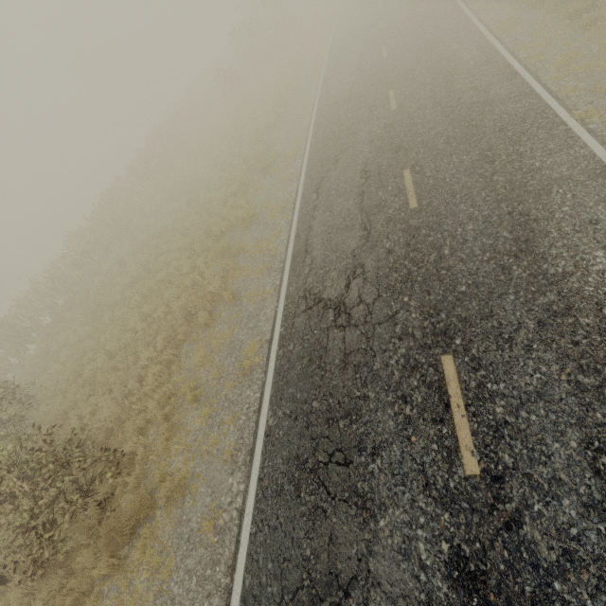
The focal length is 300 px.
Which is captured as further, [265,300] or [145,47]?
[145,47]

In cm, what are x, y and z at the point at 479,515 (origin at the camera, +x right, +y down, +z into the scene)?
(221, 266, 379)

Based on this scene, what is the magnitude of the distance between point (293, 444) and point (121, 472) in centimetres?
462

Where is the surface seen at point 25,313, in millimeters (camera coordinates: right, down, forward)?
(-14030, 550, 15297)

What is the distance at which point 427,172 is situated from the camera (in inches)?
319

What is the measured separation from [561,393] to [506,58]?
11.2 m

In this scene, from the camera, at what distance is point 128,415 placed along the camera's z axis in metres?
8.43

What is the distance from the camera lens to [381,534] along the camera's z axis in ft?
13.6

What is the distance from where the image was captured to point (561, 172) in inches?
246

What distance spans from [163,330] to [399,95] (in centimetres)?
1198

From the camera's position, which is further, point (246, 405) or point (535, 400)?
point (246, 405)

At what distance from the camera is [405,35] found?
14914mm

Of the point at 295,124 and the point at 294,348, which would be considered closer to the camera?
the point at 294,348

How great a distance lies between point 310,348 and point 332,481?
101 inches

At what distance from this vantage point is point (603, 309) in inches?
177

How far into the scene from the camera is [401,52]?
45.6 feet

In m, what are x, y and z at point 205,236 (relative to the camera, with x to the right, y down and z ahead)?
(-4.06, -2.79, 12.68)

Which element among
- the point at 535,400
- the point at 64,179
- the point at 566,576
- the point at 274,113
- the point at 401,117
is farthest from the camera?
the point at 64,179

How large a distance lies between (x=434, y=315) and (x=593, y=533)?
3332 mm

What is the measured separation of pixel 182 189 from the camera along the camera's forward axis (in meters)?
17.8

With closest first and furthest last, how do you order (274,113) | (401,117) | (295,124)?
(401,117)
(295,124)
(274,113)
